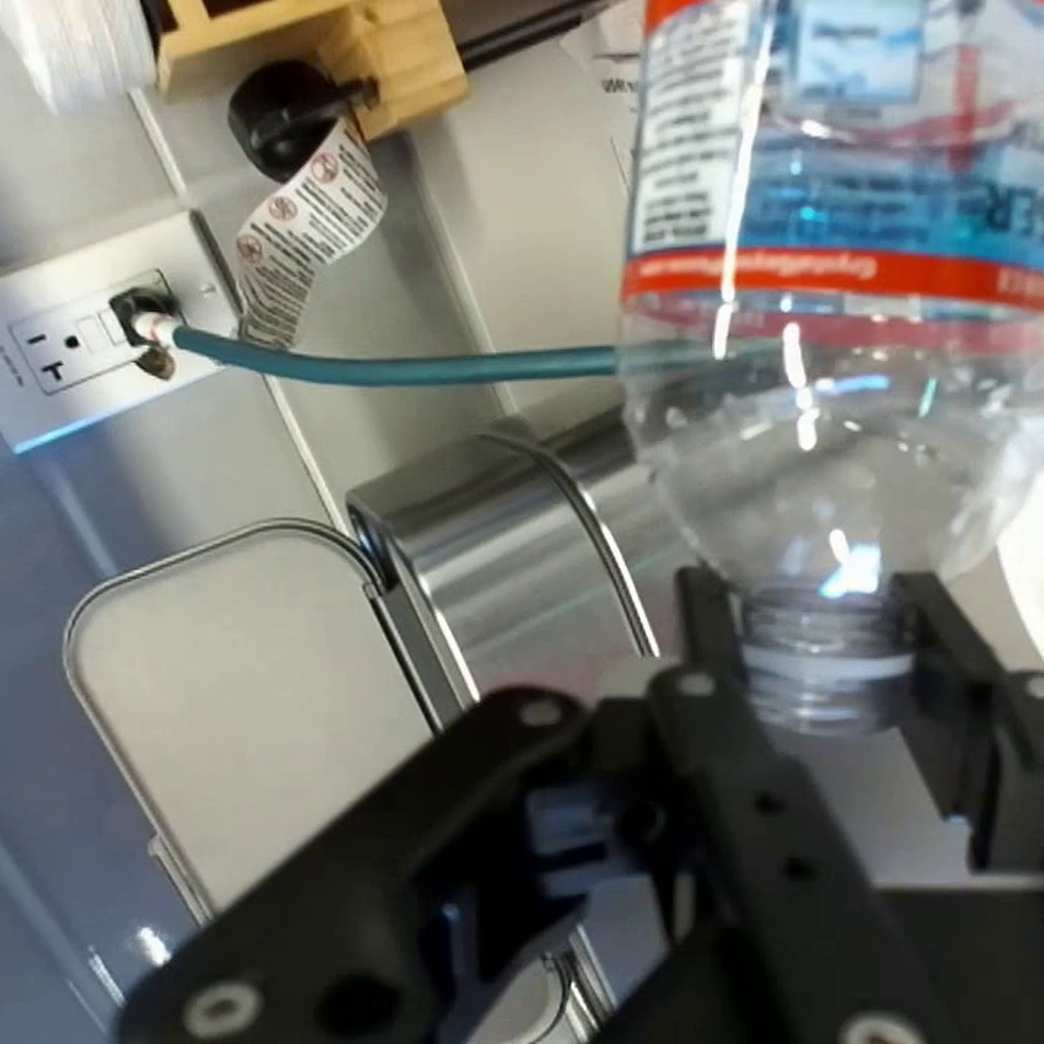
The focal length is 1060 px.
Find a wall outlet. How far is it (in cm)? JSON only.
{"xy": [45, 353], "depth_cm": 45.0}
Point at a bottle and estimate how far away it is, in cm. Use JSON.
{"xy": [851, 357], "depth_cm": 14.2}
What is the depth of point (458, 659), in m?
0.261
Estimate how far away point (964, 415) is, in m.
0.145
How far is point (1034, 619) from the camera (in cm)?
21.5
